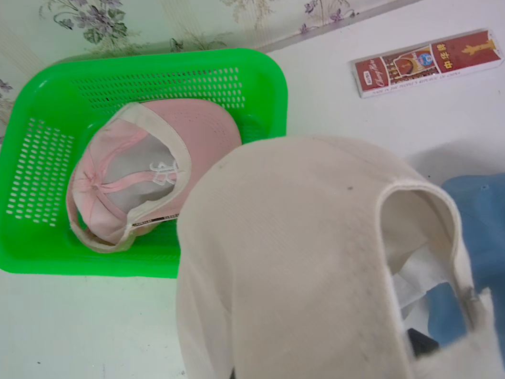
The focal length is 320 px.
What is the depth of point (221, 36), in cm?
51.0
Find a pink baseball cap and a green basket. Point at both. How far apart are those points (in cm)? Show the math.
Pink baseball cap: at (160, 142), depth ≈ 47.0 cm
Green basket: at (68, 100), depth ≈ 47.7 cm
Difference across the image ≈ 15.1 cm
Depth difference = 47.7 − 47.0 = 0.7 cm
Distance = √(difference across the image² + depth difference²) = √(15.1² + 0.7²) = 15.1 cm
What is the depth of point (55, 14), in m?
0.422
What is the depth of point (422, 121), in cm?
44.2
